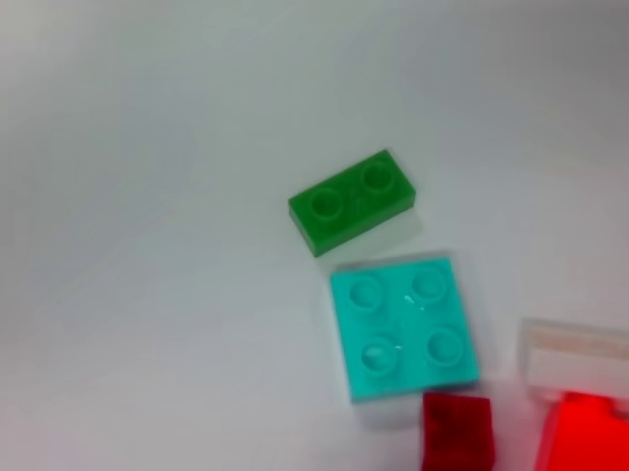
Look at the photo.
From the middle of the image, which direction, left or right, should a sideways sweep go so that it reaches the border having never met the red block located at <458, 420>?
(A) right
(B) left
B
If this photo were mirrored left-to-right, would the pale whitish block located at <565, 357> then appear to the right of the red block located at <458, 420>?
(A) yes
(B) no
B
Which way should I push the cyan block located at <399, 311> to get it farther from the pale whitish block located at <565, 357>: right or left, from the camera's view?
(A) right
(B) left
B
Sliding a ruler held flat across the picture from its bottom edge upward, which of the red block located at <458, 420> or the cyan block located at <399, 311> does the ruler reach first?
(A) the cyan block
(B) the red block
B
